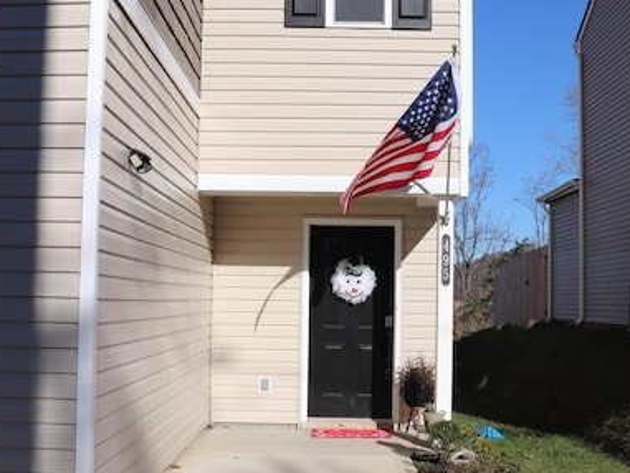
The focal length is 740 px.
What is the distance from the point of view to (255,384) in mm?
7433

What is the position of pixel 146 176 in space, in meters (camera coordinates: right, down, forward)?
(-1.09, -0.39, 4.85)

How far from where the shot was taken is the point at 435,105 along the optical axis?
601 cm

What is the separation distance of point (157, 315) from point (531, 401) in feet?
20.2

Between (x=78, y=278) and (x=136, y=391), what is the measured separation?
1122mm

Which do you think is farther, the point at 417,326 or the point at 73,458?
the point at 417,326

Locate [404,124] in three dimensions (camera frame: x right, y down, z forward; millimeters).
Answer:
(729, -909, 6057)

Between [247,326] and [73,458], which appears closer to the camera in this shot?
[73,458]

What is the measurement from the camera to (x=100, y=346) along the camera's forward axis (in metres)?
3.87

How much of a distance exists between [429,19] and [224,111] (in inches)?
82.8

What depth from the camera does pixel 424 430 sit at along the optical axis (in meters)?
6.96

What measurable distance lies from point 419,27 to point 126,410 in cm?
445

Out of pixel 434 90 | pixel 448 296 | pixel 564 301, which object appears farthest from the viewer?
pixel 564 301

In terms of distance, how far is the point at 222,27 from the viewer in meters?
7.05

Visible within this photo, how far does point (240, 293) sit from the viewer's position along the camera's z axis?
7.50m

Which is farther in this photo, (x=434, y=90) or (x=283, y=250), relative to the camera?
(x=283, y=250)

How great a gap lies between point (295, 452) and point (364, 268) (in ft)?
6.61

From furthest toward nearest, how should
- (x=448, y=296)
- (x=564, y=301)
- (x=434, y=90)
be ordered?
(x=564, y=301) > (x=448, y=296) > (x=434, y=90)

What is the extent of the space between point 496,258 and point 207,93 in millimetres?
20923

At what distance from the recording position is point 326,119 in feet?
22.6

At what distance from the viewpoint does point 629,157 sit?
1215 centimetres

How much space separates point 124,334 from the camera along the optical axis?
434 cm

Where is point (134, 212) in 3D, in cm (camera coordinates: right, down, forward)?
(-110, -15, 456)
